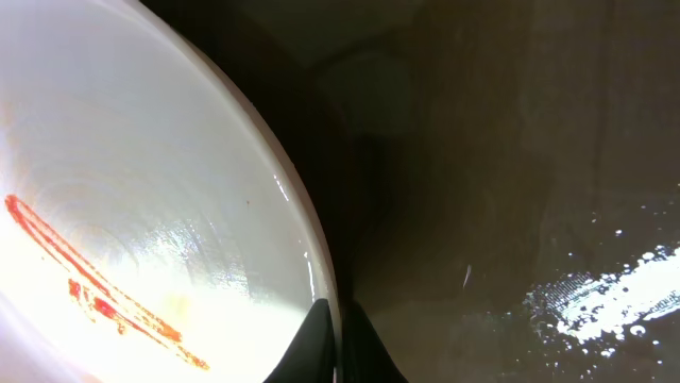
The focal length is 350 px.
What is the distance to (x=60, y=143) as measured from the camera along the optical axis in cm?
11.2

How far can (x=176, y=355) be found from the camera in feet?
0.433

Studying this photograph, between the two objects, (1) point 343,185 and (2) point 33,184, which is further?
(2) point 33,184

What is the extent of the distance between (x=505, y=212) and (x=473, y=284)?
0.072 ft

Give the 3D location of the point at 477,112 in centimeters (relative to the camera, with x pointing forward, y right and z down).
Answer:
(7.7, 3.2, -1.8)

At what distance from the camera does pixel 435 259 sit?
0.303ft

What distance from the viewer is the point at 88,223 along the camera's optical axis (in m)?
0.121

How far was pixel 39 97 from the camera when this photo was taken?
10.8cm

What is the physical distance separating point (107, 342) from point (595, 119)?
0.181m

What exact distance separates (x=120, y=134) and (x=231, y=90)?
42 millimetres

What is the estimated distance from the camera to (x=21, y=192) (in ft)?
0.411

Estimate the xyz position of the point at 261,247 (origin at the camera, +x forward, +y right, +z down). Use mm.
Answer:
(101, -22, 17)

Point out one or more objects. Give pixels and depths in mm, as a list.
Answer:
- thin orange-red sauce squiggle (96, 289): 132 mm

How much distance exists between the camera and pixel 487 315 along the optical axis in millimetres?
93

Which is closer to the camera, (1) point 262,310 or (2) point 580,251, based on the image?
(2) point 580,251

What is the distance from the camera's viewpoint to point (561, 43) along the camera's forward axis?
0.226 feet

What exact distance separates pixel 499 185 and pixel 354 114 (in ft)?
0.127
